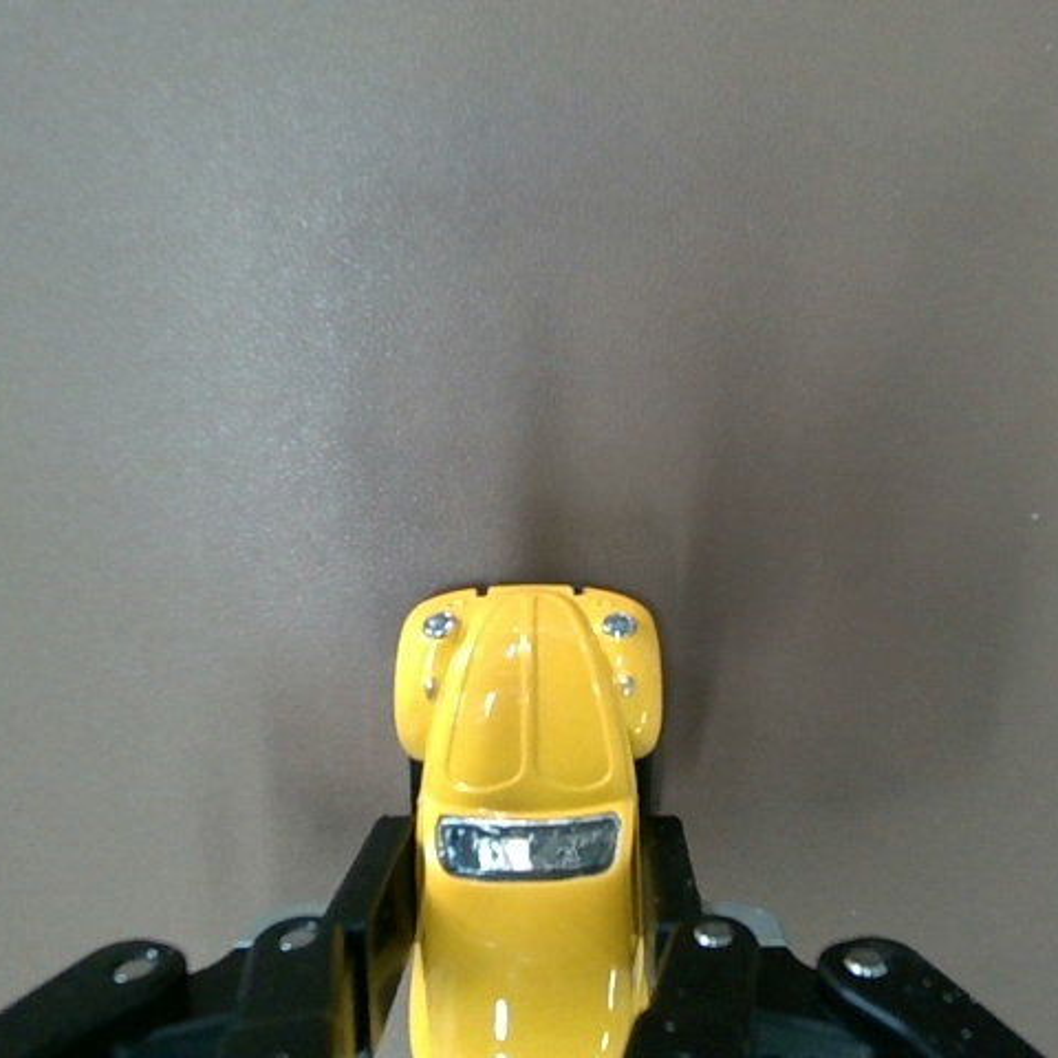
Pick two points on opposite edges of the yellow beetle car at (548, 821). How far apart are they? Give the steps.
Physical size ~ 3.6 cm
Opposite edges: (417, 821), (638, 821)
Size in the image = 638 - 417 = 221 px
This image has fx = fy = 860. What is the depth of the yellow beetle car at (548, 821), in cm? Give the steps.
Distance from the camera = focal length * physical size / size in the image = 860 * 3.6 / 221 = 14.0 cm
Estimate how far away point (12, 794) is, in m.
0.16
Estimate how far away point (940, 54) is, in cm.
15.2
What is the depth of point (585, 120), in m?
0.15
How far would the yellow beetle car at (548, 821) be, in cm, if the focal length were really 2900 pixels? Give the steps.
Distance from the camera = focal length * physical size / size in the image = 2900 * 3.6 / 221 = 47.2 cm
